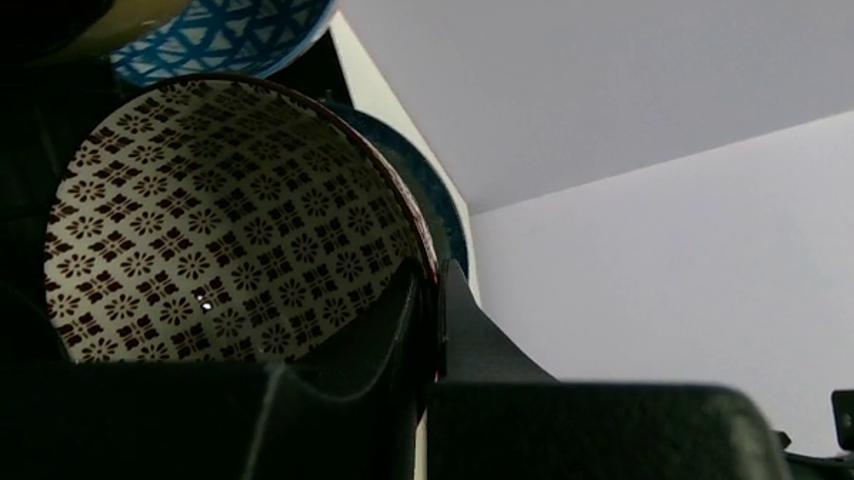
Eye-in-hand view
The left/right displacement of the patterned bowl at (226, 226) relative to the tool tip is 6.8 centimeters to the left.
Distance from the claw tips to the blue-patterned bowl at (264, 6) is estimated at 15.6 centimeters.
